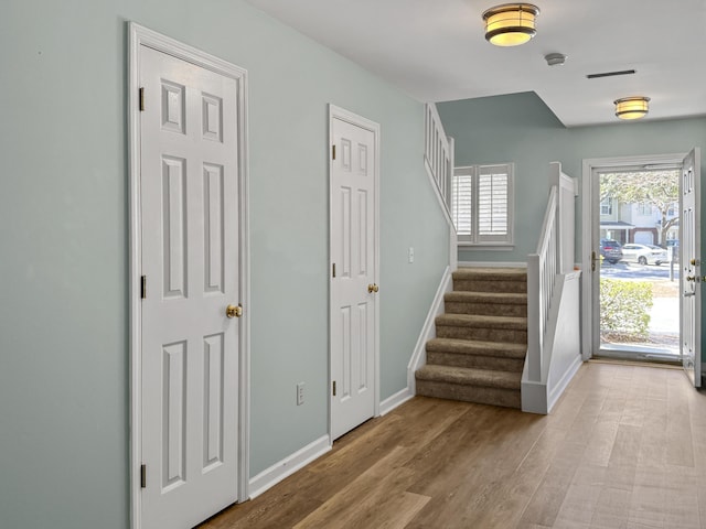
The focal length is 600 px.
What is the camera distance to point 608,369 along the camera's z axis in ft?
19.5

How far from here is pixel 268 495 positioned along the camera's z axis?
3.06 m

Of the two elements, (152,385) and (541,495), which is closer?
(152,385)

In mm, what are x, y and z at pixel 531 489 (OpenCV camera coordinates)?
(917, 1161, 3113)

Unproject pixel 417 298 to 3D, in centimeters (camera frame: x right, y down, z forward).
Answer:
(55, 29, 515)

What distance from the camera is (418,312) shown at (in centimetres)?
518

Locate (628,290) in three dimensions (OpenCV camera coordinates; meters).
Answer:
(2.92, 0.27, 6.41)

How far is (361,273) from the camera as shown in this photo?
4160 mm

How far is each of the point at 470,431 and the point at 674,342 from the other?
133 inches

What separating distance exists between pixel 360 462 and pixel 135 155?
2.15m

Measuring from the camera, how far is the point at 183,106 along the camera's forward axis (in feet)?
8.47

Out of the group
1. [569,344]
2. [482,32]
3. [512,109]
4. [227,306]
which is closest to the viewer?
[227,306]

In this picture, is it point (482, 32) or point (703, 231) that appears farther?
point (703, 231)

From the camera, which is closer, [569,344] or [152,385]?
[152,385]

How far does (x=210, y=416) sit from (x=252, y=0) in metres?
2.00

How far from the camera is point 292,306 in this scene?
3398 millimetres

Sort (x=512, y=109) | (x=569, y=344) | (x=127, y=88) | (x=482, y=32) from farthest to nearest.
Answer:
1. (x=512, y=109)
2. (x=569, y=344)
3. (x=482, y=32)
4. (x=127, y=88)

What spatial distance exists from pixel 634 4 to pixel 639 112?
92.7 inches

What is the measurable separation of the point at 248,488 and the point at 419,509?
2.79 ft

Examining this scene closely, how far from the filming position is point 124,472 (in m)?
2.32

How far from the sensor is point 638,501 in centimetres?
295

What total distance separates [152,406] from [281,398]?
967mm

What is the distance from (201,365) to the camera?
272cm
